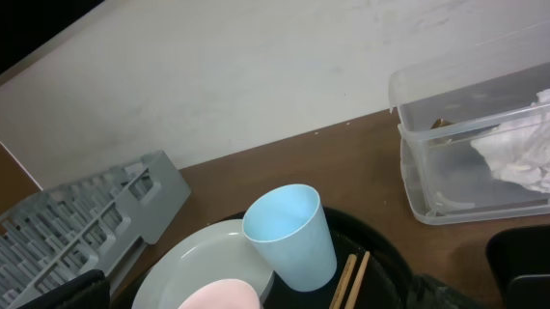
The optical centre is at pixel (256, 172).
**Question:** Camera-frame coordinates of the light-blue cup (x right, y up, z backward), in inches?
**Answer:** (1.1, -2.0, -12.8)

